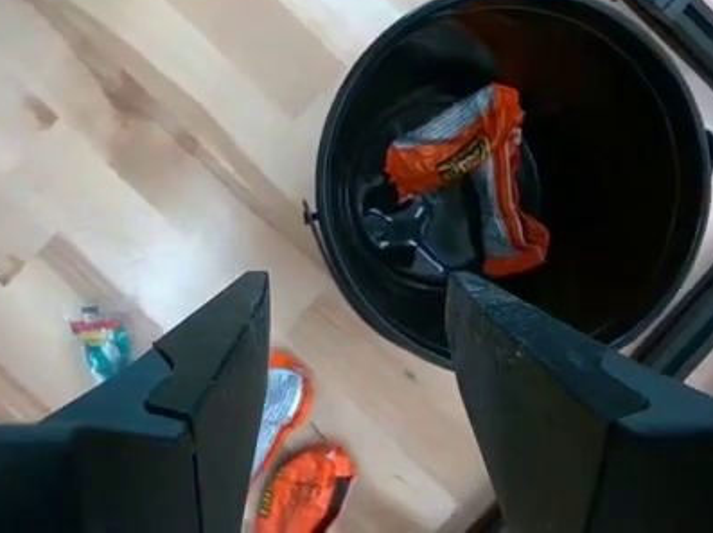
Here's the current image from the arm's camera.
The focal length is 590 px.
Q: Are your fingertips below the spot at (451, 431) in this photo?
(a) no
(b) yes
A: a
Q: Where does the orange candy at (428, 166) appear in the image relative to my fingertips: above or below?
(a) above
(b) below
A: a
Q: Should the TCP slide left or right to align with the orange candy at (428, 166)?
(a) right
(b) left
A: a
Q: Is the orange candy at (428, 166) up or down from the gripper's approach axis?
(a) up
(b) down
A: b
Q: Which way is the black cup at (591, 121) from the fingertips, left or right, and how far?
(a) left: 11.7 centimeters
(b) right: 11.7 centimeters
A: b
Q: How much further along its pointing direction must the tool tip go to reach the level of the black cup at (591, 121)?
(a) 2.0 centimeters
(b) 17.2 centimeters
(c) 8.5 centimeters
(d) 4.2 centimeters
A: b
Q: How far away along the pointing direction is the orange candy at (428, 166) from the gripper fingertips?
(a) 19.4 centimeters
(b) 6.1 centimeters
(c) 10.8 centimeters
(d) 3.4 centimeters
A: a
